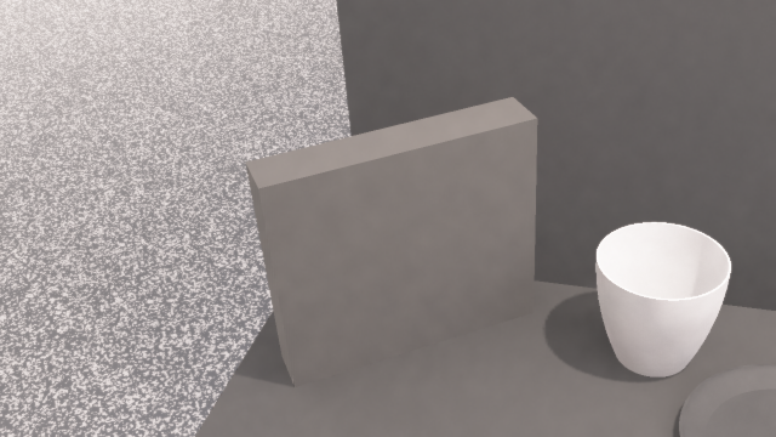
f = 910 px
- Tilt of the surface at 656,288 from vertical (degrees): 15 deg
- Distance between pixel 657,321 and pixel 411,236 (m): 0.183 metres
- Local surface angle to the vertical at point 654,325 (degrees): 7 deg
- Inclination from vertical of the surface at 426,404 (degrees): 90 deg
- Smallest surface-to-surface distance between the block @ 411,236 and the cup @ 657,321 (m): 0.053 metres
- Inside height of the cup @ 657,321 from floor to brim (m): 0.081 metres
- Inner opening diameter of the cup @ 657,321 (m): 0.090 metres
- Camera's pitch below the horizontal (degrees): 34 deg
